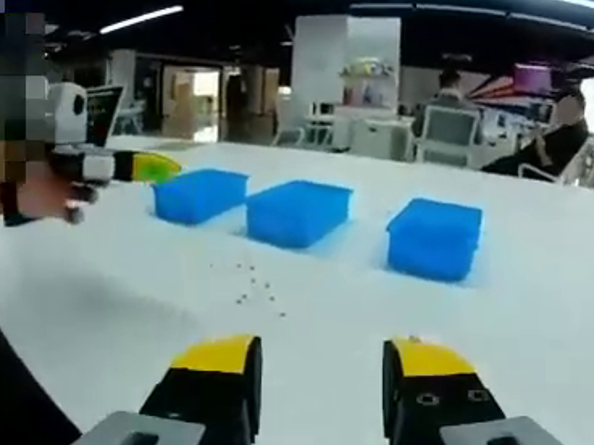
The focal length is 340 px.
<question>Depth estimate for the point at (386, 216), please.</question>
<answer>The point at (386, 216) sits about 62.1 cm away.</answer>
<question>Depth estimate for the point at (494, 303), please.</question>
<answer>The point at (494, 303) sits about 34.1 cm away.</answer>
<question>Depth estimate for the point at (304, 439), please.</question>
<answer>The point at (304, 439) sits about 19.9 cm away.</answer>
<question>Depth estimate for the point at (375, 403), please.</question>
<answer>The point at (375, 403) sits about 22.8 cm away.</answer>
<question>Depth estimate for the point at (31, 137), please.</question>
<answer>The point at (31, 137) sits about 25.6 cm away.</answer>
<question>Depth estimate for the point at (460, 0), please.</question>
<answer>The point at (460, 0) sits about 339.6 cm away.</answer>
